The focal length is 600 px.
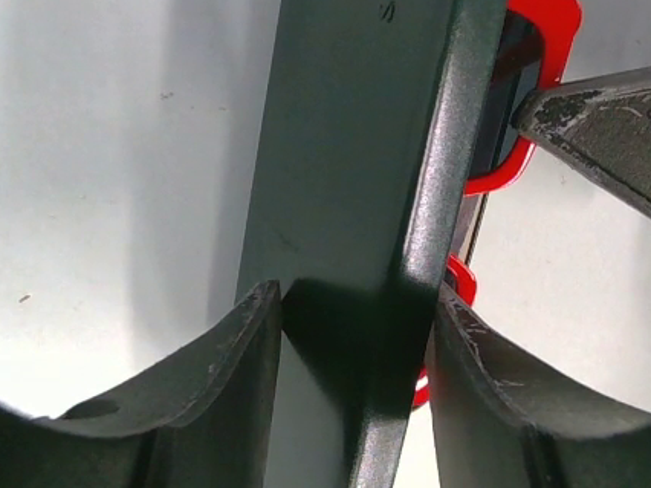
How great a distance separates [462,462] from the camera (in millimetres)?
98

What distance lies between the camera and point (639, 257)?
0.837 feet

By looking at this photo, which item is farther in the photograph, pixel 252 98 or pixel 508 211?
pixel 508 211

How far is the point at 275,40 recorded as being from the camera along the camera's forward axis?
0.160 meters

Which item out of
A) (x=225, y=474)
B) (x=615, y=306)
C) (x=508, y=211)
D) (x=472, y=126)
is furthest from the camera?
(x=615, y=306)

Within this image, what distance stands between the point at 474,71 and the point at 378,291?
4.7cm

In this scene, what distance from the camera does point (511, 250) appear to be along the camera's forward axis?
22.8 cm

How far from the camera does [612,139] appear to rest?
157 mm

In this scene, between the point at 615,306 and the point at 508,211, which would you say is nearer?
the point at 508,211

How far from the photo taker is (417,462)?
25.0 cm

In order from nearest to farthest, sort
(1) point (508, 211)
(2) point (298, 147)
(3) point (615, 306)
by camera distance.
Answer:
(2) point (298, 147)
(1) point (508, 211)
(3) point (615, 306)

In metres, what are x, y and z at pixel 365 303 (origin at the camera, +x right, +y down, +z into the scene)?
(0.008, 0.012, 0.124)

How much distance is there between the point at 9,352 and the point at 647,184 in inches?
7.33

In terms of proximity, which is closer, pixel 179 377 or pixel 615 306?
pixel 179 377

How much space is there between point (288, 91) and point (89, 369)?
0.343ft

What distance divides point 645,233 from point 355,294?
0.599 ft

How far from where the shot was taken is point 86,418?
7.1 centimetres

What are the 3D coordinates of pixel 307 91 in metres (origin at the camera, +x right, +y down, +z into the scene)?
(-0.004, -0.037, 0.145)

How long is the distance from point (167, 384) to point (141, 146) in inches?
3.86

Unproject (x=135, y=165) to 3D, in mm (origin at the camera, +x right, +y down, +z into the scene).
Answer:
(-53, -22, 169)

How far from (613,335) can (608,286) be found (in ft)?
0.088

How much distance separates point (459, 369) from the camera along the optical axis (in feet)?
0.325

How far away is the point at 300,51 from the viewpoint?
14.8cm
